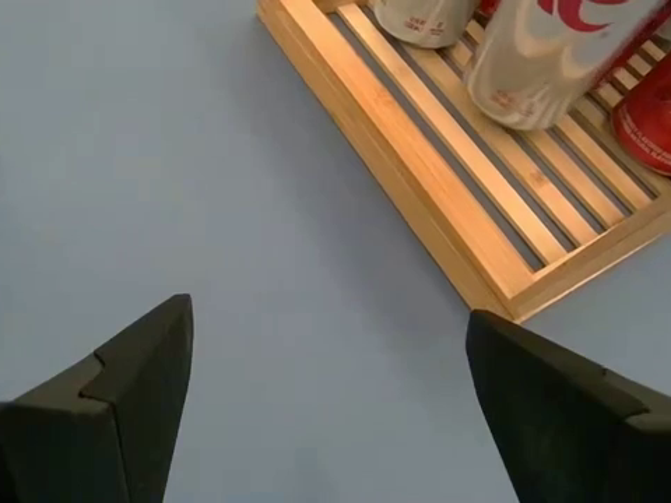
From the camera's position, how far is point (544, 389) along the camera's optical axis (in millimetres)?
83

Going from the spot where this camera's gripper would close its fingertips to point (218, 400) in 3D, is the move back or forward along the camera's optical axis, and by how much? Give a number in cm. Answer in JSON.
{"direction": "forward", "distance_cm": 6.5}

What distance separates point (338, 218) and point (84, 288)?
4.80 inches

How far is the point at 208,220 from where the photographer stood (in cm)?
21.3

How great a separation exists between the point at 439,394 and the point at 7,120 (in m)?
0.246

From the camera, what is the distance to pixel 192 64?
260 millimetres

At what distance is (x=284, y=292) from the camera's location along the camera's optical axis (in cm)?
20.4

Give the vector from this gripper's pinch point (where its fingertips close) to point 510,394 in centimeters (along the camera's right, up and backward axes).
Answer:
(3.3, -1.0, 1.8)

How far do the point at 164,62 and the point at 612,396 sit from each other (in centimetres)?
26.8

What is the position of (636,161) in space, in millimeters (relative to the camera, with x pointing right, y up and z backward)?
(177, 53, -281)

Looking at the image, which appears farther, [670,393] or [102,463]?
[670,393]

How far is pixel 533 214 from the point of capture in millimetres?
247

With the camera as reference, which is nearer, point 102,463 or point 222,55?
point 102,463

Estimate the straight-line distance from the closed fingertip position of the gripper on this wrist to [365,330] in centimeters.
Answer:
9.6

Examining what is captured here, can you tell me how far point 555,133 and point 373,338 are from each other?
0.597 feet

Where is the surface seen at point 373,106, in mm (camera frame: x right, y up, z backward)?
(19, 75, -235)

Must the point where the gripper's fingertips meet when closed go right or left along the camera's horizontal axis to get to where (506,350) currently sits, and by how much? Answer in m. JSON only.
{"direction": "right", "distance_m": 0.032}

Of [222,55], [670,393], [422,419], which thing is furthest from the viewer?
[222,55]

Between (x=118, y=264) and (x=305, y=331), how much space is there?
0.088 meters

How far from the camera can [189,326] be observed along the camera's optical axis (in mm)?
91

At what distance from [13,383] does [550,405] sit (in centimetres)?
17.9

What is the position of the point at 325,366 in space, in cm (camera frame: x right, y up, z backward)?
(-0.5, -4.9, -19.2)

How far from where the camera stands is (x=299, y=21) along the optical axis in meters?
0.260

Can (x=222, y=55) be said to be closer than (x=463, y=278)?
No

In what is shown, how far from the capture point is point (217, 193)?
0.221 metres

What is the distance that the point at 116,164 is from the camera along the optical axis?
0.216 meters

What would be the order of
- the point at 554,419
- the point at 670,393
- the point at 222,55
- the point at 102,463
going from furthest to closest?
the point at 222,55 > the point at 670,393 > the point at 554,419 > the point at 102,463
